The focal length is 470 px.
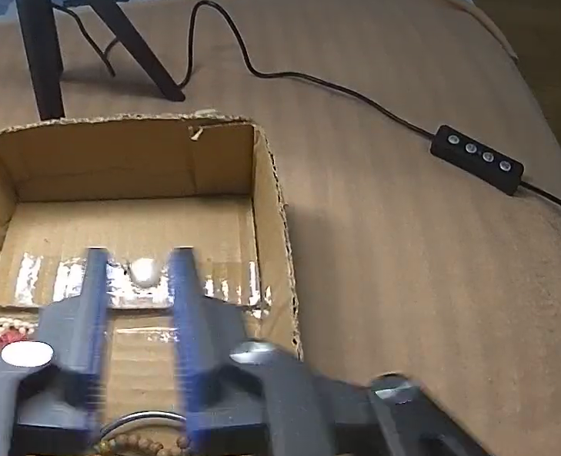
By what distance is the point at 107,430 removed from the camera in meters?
0.199

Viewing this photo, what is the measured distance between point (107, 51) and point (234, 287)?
0.818 feet

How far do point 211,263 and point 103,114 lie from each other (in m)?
0.159

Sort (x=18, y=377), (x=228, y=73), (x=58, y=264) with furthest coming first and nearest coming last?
(x=228, y=73)
(x=58, y=264)
(x=18, y=377)

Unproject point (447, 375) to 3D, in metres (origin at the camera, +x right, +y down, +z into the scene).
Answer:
(0.092, 0.079, 0.234)

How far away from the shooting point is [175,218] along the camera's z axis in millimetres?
276

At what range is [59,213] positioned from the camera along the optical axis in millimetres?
271

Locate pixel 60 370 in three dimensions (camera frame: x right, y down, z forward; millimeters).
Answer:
(-37, 27, 76)

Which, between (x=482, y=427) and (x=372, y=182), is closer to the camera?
(x=482, y=427)

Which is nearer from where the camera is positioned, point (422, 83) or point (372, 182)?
point (372, 182)

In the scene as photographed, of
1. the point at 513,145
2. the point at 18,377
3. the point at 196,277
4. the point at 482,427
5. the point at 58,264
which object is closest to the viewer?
the point at 18,377

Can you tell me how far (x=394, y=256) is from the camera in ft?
0.895

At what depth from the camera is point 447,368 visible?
0.236 m

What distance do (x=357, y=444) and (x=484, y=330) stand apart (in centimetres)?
20.0

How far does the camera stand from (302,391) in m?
0.079

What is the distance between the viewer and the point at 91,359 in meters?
0.080

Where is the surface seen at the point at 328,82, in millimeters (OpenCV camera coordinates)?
(40, -109, 352)

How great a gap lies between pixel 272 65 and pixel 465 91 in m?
0.165

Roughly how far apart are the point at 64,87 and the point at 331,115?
21.9cm

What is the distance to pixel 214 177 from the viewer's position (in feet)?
0.900

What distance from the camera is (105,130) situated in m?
0.242

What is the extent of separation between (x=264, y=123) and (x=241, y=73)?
60 mm

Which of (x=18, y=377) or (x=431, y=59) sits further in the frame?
(x=431, y=59)
